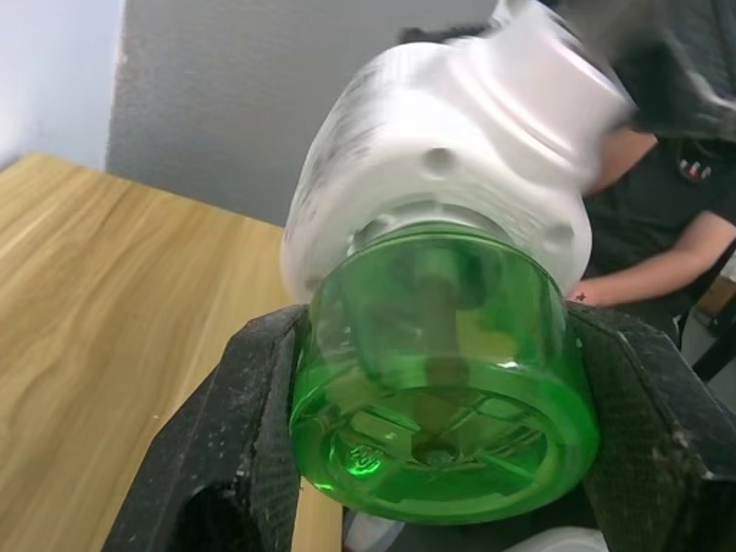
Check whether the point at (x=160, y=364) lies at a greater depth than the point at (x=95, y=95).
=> Nope
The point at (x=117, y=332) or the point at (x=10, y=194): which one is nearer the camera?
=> point at (x=117, y=332)
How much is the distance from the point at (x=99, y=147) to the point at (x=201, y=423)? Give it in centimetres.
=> 72.6
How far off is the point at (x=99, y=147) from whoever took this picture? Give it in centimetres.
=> 69.9
